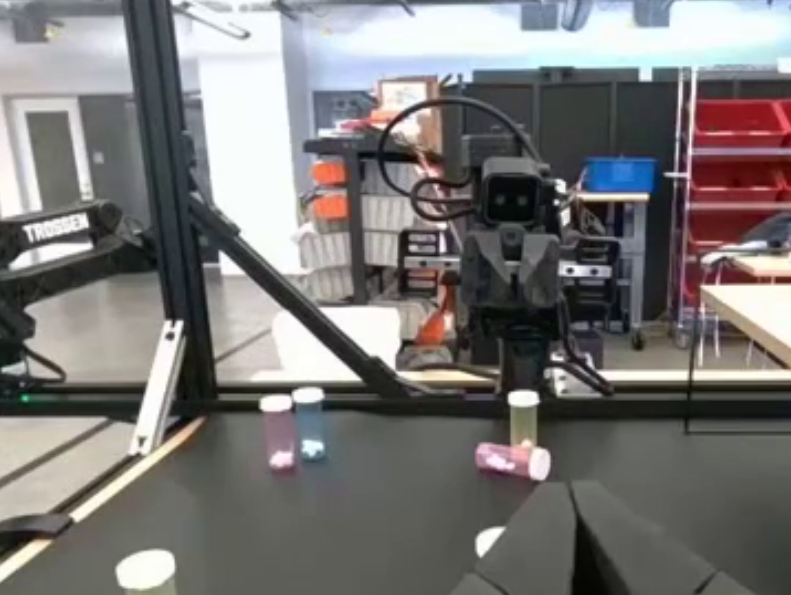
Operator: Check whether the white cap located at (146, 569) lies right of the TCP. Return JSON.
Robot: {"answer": false}
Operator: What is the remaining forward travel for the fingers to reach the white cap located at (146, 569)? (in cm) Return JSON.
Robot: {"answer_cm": 20.6}
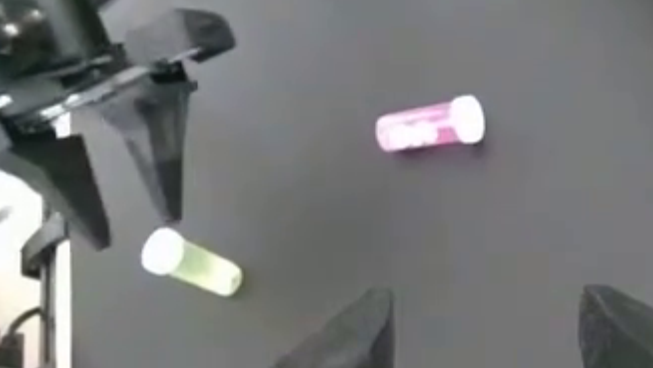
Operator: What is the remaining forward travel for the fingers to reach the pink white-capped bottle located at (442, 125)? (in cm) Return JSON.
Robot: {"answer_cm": 27.2}
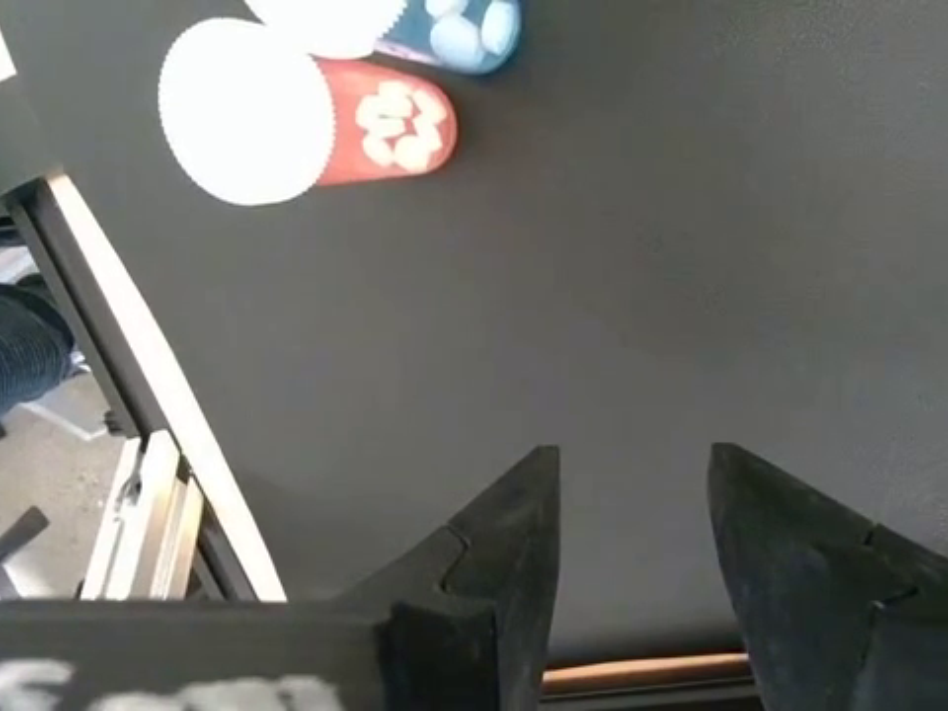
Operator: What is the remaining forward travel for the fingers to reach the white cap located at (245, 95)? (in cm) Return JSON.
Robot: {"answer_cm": 0.9}
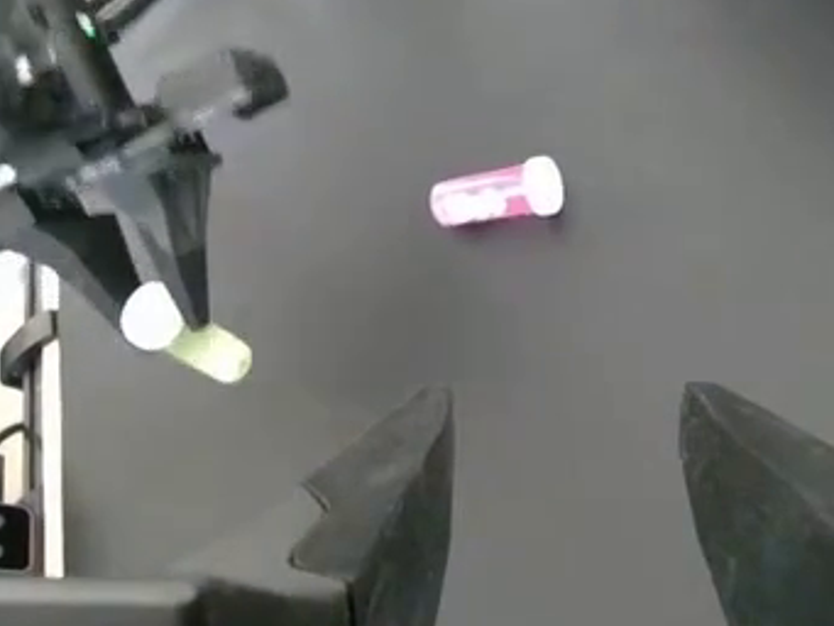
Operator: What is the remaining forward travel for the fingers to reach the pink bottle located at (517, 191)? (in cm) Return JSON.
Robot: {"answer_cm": 27.0}
